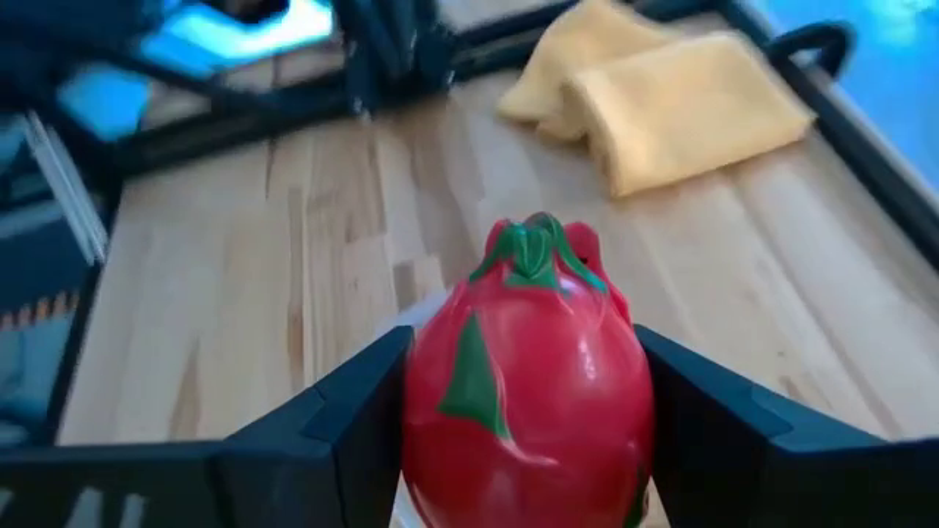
> Quick sanity check: is the red tomato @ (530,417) closer than 2 centimeters to the end effector tips? Answer yes or no.
No.
